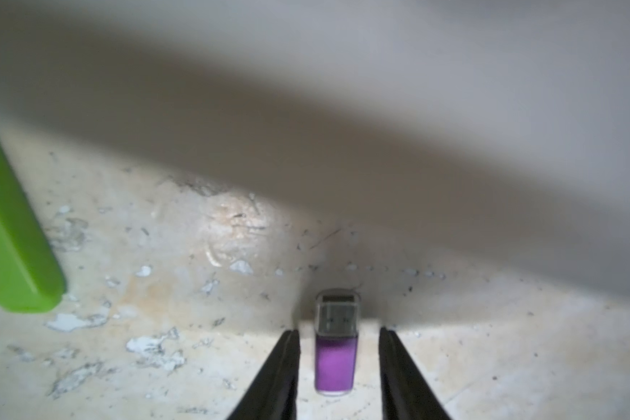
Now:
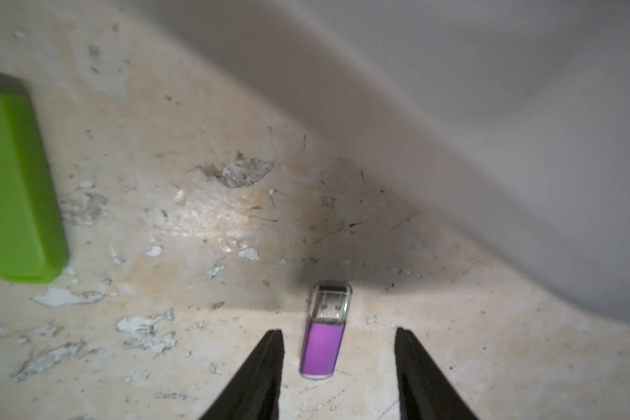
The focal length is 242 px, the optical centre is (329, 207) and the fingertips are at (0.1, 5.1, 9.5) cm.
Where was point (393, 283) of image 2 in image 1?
[411, 287]
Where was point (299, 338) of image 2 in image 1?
[310, 352]
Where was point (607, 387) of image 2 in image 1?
out of view
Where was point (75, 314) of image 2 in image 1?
[87, 337]
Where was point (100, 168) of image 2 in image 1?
[73, 191]
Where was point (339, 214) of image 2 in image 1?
[332, 213]
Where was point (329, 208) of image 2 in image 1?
[320, 208]
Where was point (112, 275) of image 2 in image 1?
[111, 298]
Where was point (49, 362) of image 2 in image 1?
[75, 381]
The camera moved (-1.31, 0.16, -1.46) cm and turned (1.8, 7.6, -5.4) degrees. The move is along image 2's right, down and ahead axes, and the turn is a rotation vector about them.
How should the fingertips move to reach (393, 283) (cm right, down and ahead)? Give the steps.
In image 1: (411, 287)
Lens distortion: small
With the camera's turn undone = (411, 287) rotated by (-1.8, -7.6, 5.4) degrees = (369, 298)
Shift in x = 369 − 393 = -24 px
Pixels from centre = 369 − 329 = 40 px
Depth = (focal length × move right − pixels from centre × move ahead) ÷ shift = (242 × (-1.31) − 40 × (-1.46)) ÷ (-24) = (-317.02 − (-58.4)) ÷ (-24) = -258.62 ÷ (-24) = 10.8 cm
Right of the camera ≈ 2.9 cm
Down from the camera ≈ 3.2 cm
From the fingertips = (right, down, depth) − fingertips = (2.9, 3.2, 10.8) − (0.1, 5.1, 9.5) = (2.8, -1.9, 1.3) cm
Between the fingers? no
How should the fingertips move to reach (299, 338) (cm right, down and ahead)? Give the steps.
In image 1: (310, 352)
Lens distortion: small
With the camera's turn undone = (310, 352) rotated by (-1.8, -7.6, 5.4) degrees = (262, 362)
Shift in x = 262 − 299 = -37 px
Pixels from centre = 262 − 329 = -67 px
Depth = (focal length × move right − pixels from centre × move ahead) ÷ shift = (242 × (-1.31) − (-67) × (-1.46)) ÷ (-37) = (-317.02 − 97.82) ÷ (-37) = -414.84 ÷ (-37) = 11.2 cm
Right of the camera ≈ -1.4 cm
Down from the camera ≈ 5.7 cm
From the fingertips = (right, down, depth) − fingertips = (-1.4, 5.7, 11.2) − (0.1, 5.1, 9.5) = (-1.5, 0.6, 1.7) cm
Between the fingers? maybe
